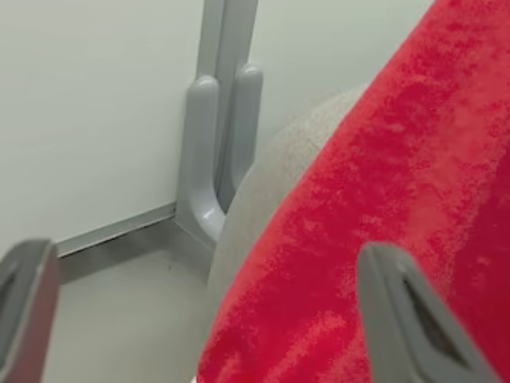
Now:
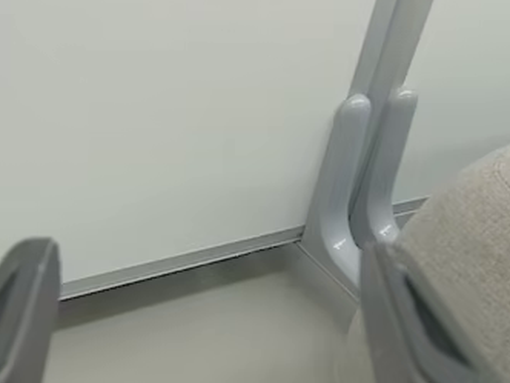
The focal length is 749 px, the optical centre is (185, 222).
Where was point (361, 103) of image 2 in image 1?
[209, 84]
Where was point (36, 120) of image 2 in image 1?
out of view
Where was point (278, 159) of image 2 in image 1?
[139, 142]
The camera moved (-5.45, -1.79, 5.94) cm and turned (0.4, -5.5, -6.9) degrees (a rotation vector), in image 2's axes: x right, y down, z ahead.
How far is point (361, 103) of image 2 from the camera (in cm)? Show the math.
In image 1: (209, 84)
Lens distortion: small
Without the rotation = (209, 84) rotated by (-0.4, 5.5, 6.9) degrees = (297, 96)
Parallax in x = 297 − 361 = -64 px
Pixels from centre = 297 − 185 = 112 px
Depth = (focal length × move right − pixels from centre × move ahead) / parallax = (749 × (-5.45) − 112 × 5.94) / (-64) = (-4082.05 − 665.28) / (-64) = -4747.33 / (-64) = 74.2 cm
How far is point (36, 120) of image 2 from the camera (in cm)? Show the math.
In image 1: out of view, so can't triangulate
Estimated depth ≈ 57.5 cm
